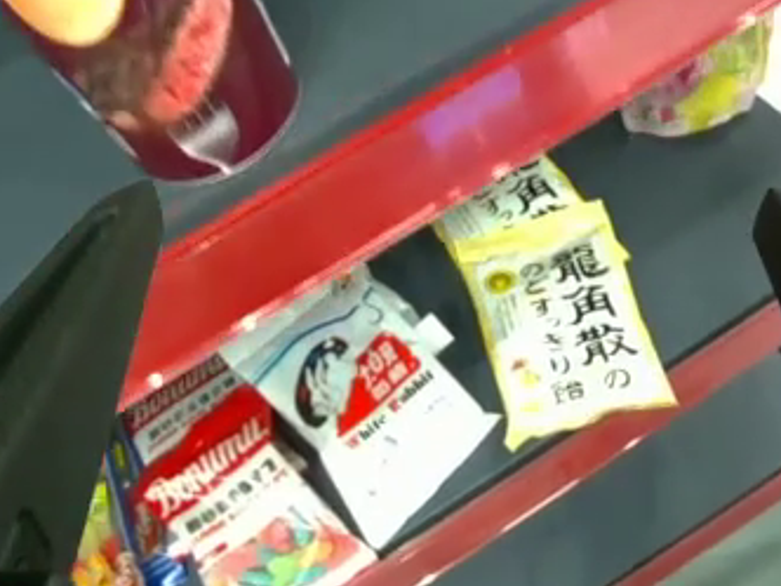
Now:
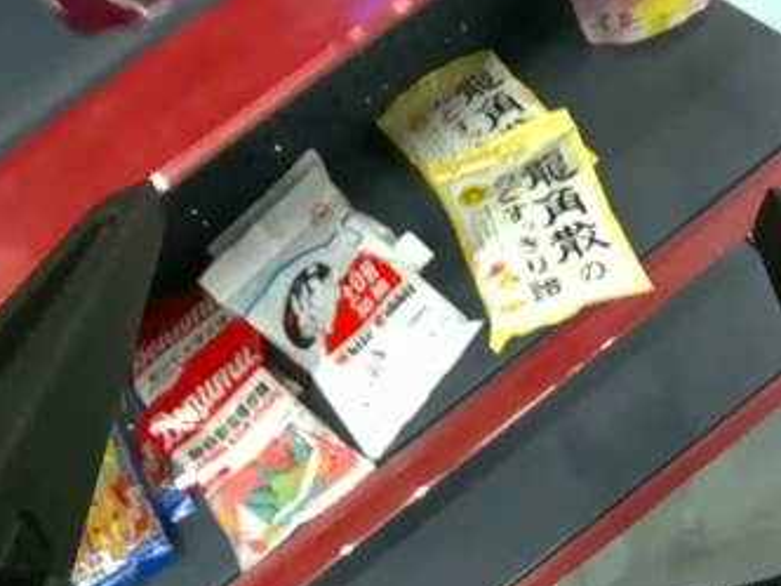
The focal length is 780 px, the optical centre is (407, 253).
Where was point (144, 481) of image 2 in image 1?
[136, 546]
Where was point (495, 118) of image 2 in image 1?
[527, 201]
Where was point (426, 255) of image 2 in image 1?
[447, 339]
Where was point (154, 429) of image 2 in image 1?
[151, 494]
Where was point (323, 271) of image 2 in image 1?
[340, 347]
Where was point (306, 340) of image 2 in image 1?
[318, 418]
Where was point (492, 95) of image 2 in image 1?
[526, 176]
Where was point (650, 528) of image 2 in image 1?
out of view
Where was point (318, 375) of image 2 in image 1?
[326, 455]
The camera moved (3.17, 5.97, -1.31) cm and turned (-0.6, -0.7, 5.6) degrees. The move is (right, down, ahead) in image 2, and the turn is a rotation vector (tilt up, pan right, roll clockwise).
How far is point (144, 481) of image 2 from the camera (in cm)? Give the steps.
Match in image 1: (136, 546)
Lens distortion: small
With the camera's turn undone = (136, 546) rotated by (0.6, 0.7, -5.6) degrees = (177, 560)
Parallax in y = 560 - 481 = 79 px
Pixels from centre = 560 - 253 = 307 px
Depth = (focal length · move down - pixels from centre · move ahead) / parallax = (780 · 5.97 - 307 · (-1.31)) / 79 = (4656.6 - (-402.17)) / 79 = 5058.77 / 79 = 64.0 cm
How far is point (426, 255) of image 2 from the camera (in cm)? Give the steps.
Match in image 1: (447, 339)
Lens distortion: small
With the camera's turn undone = (447, 339) rotated by (0.6, 0.7, -5.6) degrees = (464, 326)
Parallax in y = 326 - 255 = 71 px
Pixels from centre = 326 - 253 = 73 px
Depth = (focal length · move down - pixels from centre · move ahead) / parallax = (780 · 5.97 - 73 · (-1.31)) / 71 = (4656.6 - (-95.63)) / 71 = 4752.23 / 71 = 66.9 cm
